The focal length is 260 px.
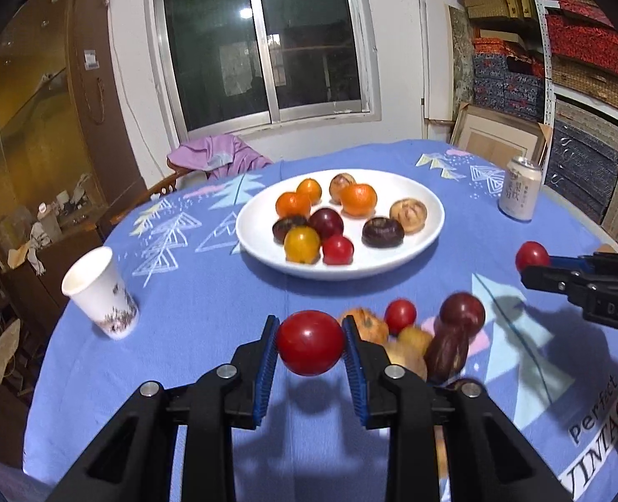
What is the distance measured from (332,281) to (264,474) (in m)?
0.18

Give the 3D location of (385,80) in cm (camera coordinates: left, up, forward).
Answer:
(-42.7, 96.1, 116.2)

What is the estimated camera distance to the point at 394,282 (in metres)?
0.24

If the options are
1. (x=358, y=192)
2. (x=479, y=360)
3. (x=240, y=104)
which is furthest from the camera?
(x=240, y=104)

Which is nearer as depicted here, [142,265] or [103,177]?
[142,265]

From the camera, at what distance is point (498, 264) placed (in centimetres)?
23.6

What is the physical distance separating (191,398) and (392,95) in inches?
61.95

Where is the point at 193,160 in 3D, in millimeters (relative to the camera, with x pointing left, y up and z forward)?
(493, 394, 977)

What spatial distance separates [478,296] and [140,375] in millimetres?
332

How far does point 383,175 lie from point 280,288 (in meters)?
0.25

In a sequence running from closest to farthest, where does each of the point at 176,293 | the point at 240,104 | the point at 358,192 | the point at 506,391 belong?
the point at 506,391 → the point at 176,293 → the point at 358,192 → the point at 240,104

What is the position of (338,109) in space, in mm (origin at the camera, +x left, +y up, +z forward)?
(-169, 829, 1334)

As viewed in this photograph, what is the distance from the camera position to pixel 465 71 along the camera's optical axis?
3.552ft

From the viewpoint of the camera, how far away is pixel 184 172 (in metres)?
1.00

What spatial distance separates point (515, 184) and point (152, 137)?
1.49 m

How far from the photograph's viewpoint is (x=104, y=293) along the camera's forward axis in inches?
7.44

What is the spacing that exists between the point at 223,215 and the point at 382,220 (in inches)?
10.01

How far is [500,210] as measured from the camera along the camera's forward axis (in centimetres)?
32.9

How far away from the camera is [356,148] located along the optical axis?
0.59 metres

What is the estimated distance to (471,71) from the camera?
3.525 feet

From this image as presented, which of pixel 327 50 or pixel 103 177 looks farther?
pixel 327 50

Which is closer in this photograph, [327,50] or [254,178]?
[254,178]

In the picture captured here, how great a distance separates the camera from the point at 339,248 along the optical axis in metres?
0.24
